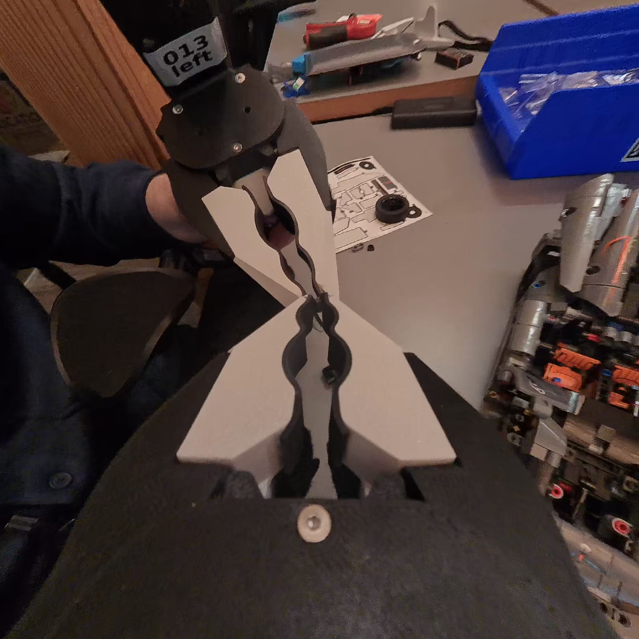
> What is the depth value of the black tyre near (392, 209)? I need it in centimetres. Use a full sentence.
From where the picture was taken, the black tyre near (392, 209) is about 37.3 cm away.
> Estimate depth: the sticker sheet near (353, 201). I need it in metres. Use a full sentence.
From the viewpoint of this photo, the sticker sheet near (353, 201) is 0.404 m away.
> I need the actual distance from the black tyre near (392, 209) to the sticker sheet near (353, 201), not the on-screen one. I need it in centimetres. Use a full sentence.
The straight-line distance between the black tyre near (392, 209) and the sticker sheet near (353, 201) is 6.0 cm.
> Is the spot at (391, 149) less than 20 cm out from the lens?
No
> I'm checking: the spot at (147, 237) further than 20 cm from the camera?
Yes
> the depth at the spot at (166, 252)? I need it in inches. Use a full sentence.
The spot at (166, 252) sits 12.1 in from the camera.
